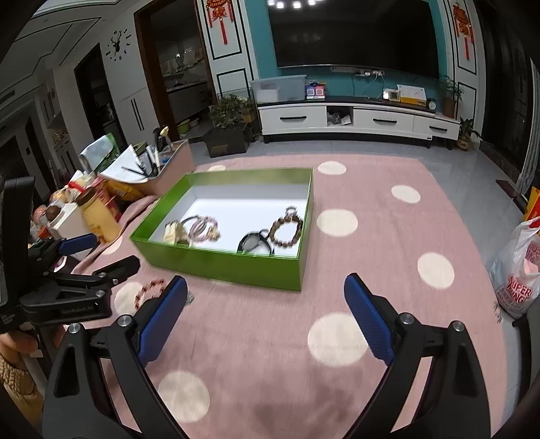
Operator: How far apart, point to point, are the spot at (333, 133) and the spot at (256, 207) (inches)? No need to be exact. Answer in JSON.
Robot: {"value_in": 65}
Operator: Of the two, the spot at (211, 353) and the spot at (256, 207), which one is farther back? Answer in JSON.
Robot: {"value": "spot at (256, 207)"}
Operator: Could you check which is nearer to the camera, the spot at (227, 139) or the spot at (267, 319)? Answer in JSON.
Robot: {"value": "spot at (267, 319)"}
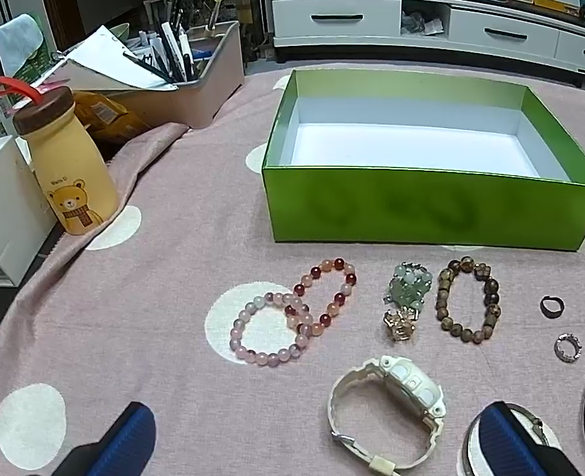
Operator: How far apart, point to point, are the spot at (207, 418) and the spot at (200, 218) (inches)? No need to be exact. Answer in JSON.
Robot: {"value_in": 8}
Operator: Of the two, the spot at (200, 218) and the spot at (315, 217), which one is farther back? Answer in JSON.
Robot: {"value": "spot at (200, 218)"}
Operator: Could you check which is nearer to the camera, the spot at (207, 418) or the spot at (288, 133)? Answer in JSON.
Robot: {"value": "spot at (207, 418)"}
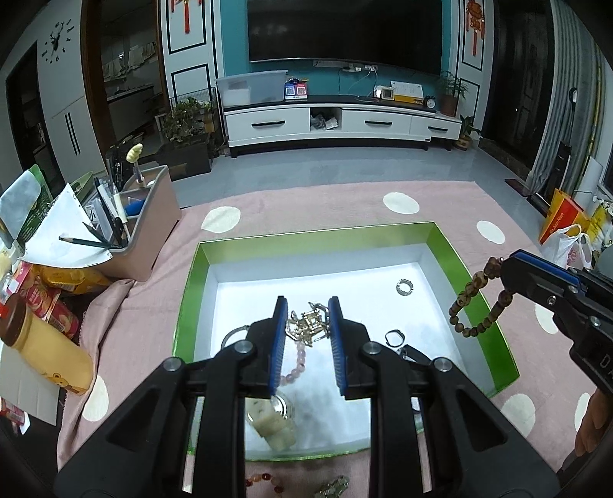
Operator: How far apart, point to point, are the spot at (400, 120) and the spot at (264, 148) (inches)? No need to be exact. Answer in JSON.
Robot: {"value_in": 44}
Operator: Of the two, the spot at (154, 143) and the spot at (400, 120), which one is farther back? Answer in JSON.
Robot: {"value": "spot at (154, 143)"}
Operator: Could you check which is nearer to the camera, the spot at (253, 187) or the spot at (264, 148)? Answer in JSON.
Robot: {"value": "spot at (253, 187)"}
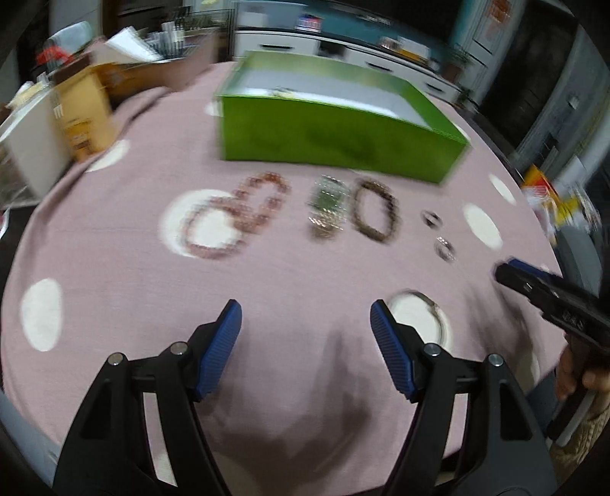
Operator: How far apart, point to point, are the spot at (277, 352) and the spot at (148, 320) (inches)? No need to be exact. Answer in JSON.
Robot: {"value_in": 4}
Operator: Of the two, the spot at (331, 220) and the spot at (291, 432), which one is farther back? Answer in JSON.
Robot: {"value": "spot at (331, 220)"}
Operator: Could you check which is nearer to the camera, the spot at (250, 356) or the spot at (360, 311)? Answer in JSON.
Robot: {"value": "spot at (250, 356)"}
